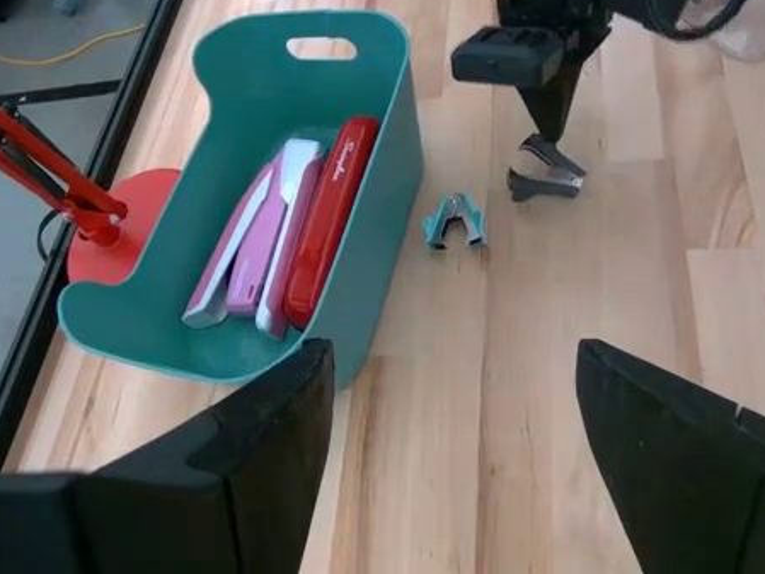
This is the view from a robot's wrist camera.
**fingertips to the teal bin at (281, 96), full move in tool frame pls
Use metres. Digits only. Use signs: + is right and down and forward.**
[-0.122, -0.037, 0.399]

